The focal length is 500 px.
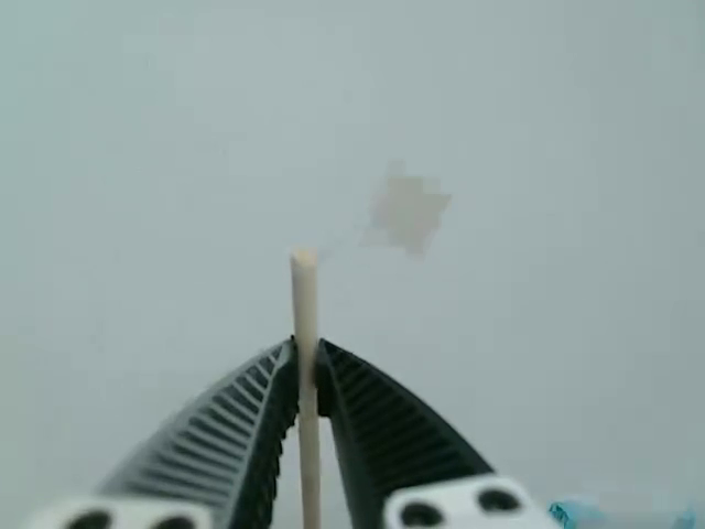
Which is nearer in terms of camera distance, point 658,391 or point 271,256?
point 271,256

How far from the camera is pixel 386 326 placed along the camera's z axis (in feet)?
1.326

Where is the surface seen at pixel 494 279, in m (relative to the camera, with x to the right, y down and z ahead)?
(0.120, 0.011, 0.418)

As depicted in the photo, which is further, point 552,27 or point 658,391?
point 658,391

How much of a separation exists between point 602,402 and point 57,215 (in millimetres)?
502

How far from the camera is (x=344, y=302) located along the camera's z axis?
386 mm

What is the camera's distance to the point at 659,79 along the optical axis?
0.381 m

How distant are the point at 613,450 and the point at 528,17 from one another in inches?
17.28

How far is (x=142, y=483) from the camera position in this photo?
7.7cm

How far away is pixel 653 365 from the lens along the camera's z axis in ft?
1.642

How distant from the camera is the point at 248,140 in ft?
1.051

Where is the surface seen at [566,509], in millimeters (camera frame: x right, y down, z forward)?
(237, 268, 550)

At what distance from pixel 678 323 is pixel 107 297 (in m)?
0.508

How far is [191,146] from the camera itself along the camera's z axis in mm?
310

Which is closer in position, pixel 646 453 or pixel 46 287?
pixel 46 287

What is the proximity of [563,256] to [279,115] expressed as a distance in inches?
10.49

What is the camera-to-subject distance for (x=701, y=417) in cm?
54.4

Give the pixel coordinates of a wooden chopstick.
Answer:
(305, 299)
